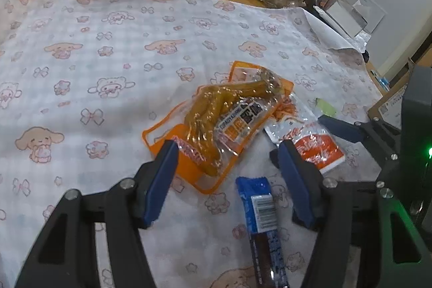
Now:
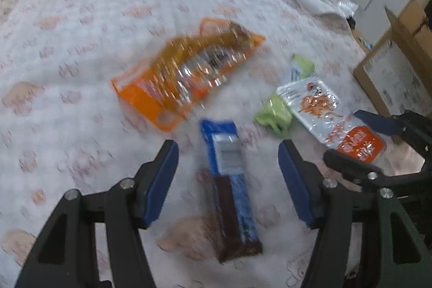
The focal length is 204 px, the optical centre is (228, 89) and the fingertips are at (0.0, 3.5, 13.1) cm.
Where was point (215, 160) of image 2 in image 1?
[254, 220]
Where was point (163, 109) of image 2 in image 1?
[201, 171]
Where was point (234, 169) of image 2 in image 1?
[270, 227]
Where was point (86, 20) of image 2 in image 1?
[105, 52]
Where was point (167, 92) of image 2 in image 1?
[204, 151]
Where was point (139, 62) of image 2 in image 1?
[169, 111]
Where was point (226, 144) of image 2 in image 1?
[263, 203]
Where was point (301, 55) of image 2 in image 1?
[323, 99]
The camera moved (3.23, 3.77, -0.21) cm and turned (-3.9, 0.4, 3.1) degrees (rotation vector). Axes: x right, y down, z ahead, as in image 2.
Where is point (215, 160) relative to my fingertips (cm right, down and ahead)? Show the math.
In image 1: (254, 220)
Lens distortion: too large to triangulate
Depth by eye ≈ 13.9 cm
Right of the camera ≈ -0.9 cm
Down from the camera ≈ 5.0 cm
Offset = (right, down, depth) - fingertips = (-0.9, 5.0, 13.9) - (0.0, 3.5, 13.1) = (-0.9, 1.5, 0.8) cm
Is that point where the fingertips would close? maybe
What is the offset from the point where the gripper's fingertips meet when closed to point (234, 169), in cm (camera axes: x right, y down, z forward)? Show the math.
In image 1: (270, 227)
Lens distortion: too large to triangulate
Depth by eye ≈ 13.7 cm
Right of the camera ≈ 0.4 cm
Down from the camera ≈ 5.7 cm
Offset = (right, down, depth) - fingertips = (0.4, 5.7, 13.7) - (0.0, 3.5, 13.1) = (0.4, 2.2, 0.6) cm
Is that point where the fingertips would close? no
